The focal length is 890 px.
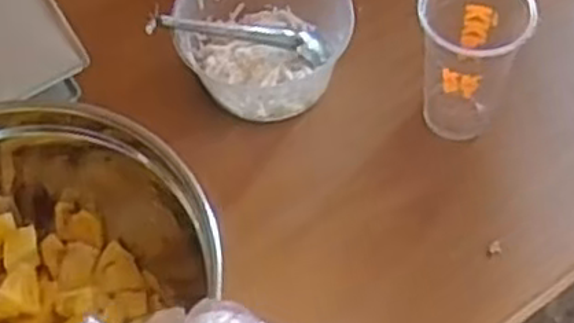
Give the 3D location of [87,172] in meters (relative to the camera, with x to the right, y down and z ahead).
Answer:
(-0.195, 0.011, 0.859)

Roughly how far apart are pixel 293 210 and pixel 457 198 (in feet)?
0.498

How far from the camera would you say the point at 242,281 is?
0.783 meters

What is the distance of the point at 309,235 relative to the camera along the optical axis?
80.4cm

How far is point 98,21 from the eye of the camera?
0.864 m

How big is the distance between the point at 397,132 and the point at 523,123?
0.123m

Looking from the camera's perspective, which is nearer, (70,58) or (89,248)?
(89,248)

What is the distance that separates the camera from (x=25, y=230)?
0.737 metres

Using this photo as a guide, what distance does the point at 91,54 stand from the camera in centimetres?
86.0

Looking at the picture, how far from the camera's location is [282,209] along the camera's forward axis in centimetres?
81.7

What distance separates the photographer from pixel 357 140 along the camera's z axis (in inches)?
33.73

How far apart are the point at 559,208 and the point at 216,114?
33.3 cm

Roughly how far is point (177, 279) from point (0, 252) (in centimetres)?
15.5

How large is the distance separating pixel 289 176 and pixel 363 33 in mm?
189

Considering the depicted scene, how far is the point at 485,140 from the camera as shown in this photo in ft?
2.811

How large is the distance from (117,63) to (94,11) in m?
0.059

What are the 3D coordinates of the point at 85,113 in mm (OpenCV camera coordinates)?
(-157, -37, 684)

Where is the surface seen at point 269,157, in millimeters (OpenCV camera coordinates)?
(-16, -4, 847)

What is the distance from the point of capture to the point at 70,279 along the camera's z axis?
755mm

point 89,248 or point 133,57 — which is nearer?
point 89,248
